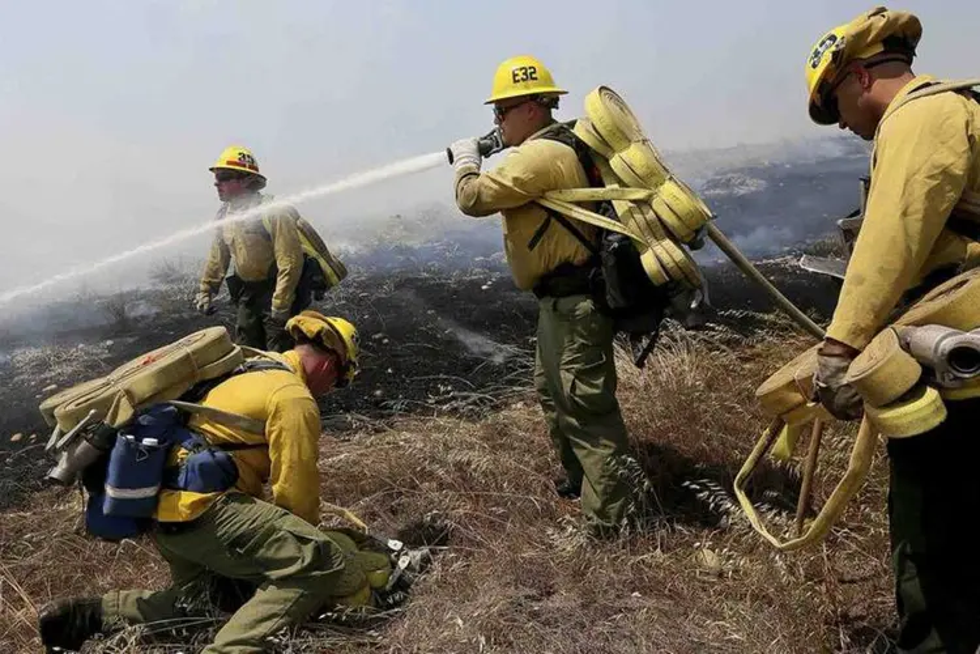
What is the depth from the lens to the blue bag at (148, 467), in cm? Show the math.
Edge pixels: (158, 404), (121, 517)
Physical size across the view ≈ 40.2 cm
Size in the image = √((158 − 121)² + (517 − 404)²) = 119 px
Focal length ≈ 800 px
Depth = focal length × physical size ÷ size in the image = 800 × 40.2 ÷ 119 = 270.3 cm
